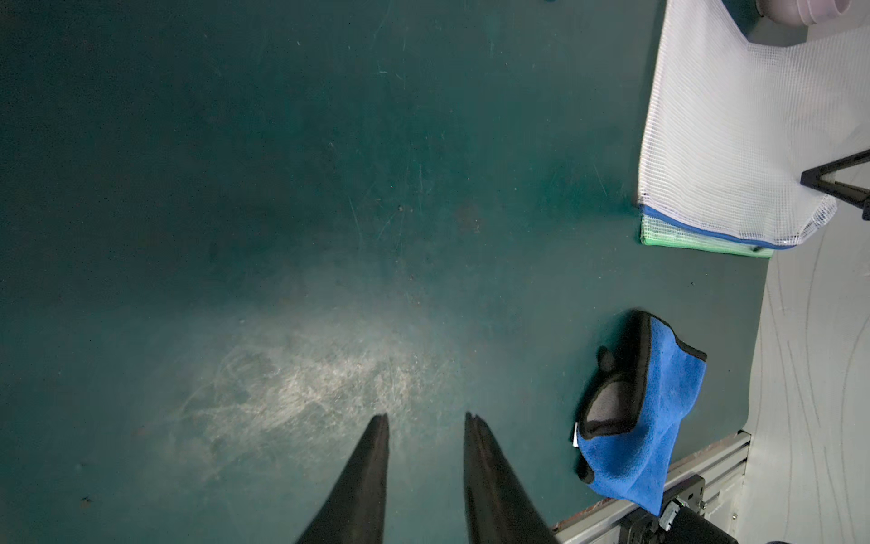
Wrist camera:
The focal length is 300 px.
Q: lateral offset of the blue cloth at (x=649, y=424) from the end effector's fingertips. Roughly is fine.
Answer: Right 198 millimeters
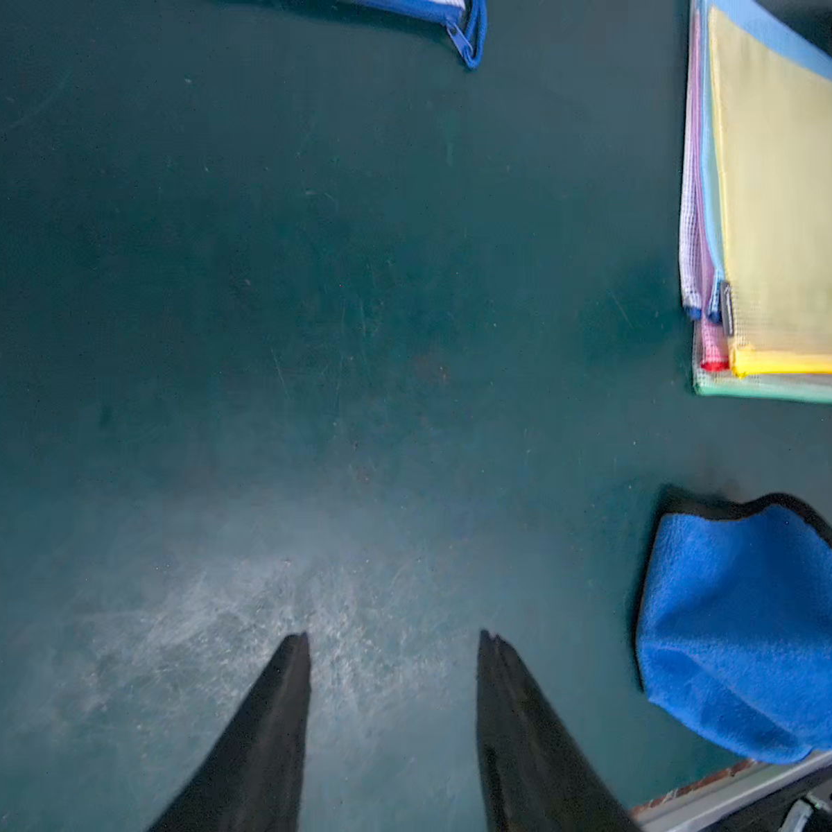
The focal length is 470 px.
Q: lateral offset of the crumpled blue cloth at (x=763, y=633) from the end effector's fingertips. Roughly is fine.
Answer: Right 207 millimeters
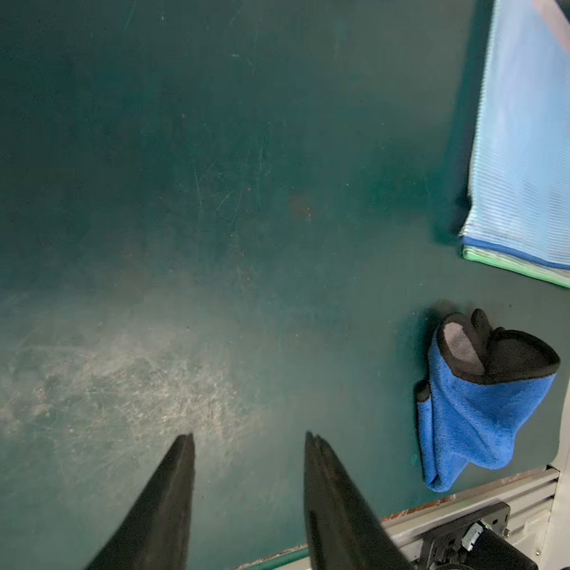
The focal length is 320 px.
Q: lateral offset of the crumpled blue cloth at (x=478, y=410) from the end effector's fingertips. Roughly is fine.
Answer: Right 201 millimeters
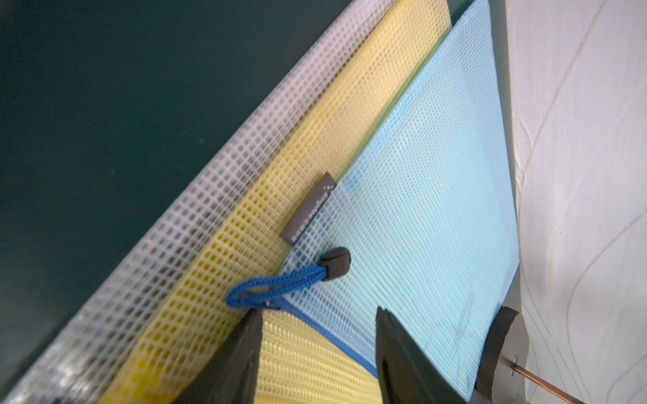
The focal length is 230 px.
Q: lateral offset of the small dark grey tag at (x=310, y=209) from the end effector's fingertips. Roughly is fine.
Answer: Left 5 millimeters
